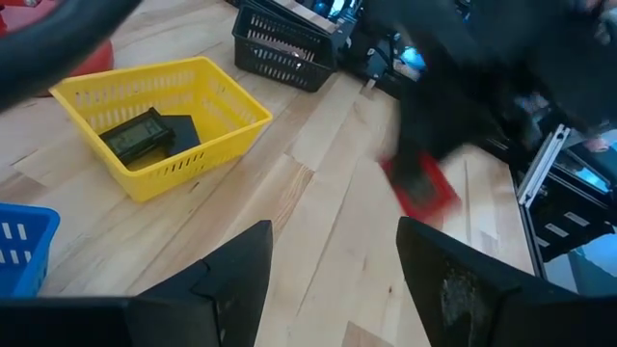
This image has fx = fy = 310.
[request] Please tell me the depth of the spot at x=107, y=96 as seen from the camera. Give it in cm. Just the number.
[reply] 27.8
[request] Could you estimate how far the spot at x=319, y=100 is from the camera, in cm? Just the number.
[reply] 48.4
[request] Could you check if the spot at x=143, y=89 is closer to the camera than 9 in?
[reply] no
